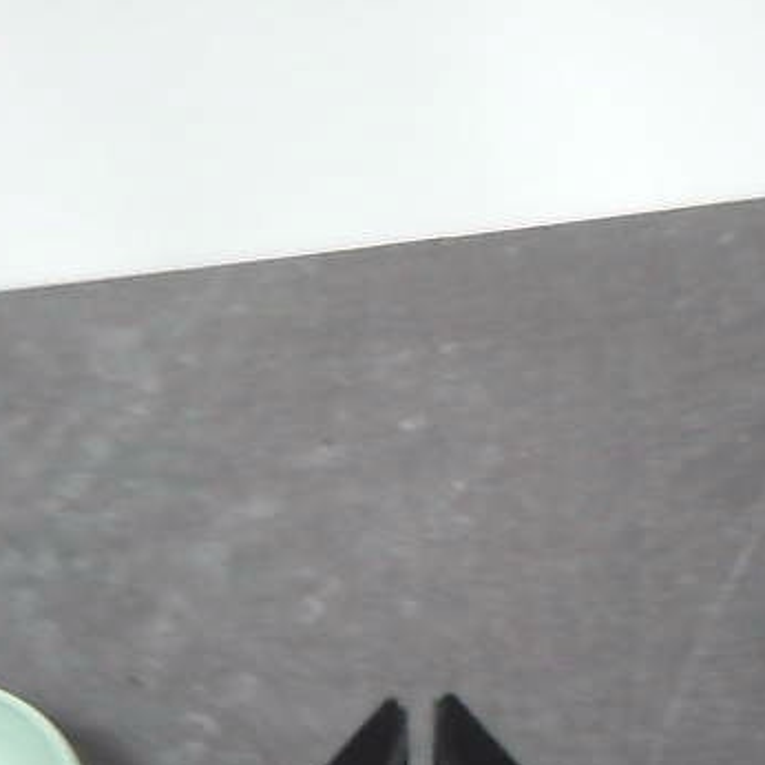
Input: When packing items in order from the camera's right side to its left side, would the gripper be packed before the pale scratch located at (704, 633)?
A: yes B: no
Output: B
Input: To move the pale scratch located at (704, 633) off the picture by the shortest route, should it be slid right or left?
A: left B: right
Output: B
